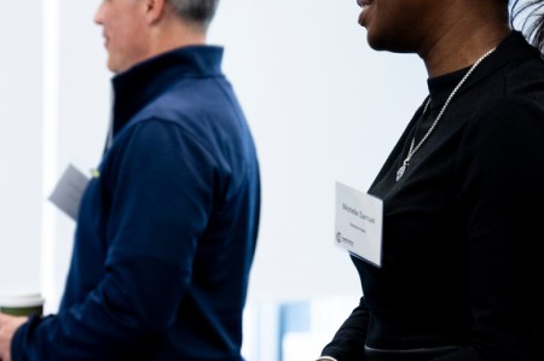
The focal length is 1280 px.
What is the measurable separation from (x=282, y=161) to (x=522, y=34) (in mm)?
3396

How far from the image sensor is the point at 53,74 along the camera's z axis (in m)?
4.32

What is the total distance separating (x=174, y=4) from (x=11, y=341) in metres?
0.75

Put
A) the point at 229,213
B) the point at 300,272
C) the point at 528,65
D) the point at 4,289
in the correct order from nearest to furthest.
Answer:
the point at 528,65 < the point at 229,213 < the point at 4,289 < the point at 300,272

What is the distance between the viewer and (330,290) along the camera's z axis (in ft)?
16.8

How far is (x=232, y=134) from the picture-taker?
2.51 meters

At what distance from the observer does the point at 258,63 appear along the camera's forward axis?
4.88 metres

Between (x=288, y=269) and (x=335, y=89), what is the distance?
75 centimetres

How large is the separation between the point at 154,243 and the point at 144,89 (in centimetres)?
39

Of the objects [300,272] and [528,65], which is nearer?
[528,65]

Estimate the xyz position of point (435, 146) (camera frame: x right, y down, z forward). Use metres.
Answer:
(0.18, -0.04, 1.47)

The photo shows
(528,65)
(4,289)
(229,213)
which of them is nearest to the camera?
(528,65)

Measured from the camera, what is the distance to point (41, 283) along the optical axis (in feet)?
14.0

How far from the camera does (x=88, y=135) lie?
437 centimetres

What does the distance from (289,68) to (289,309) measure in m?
1.00

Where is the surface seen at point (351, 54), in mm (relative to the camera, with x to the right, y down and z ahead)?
(312, -501, 5250)

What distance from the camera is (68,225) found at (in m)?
4.31

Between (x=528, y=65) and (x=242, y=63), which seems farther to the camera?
(x=242, y=63)

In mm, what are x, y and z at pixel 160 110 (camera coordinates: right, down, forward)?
(-210, -132, 2423)

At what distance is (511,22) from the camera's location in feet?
5.31

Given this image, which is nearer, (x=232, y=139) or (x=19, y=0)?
(x=232, y=139)

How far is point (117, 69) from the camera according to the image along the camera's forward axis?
2672 mm

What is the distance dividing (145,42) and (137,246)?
1.62ft
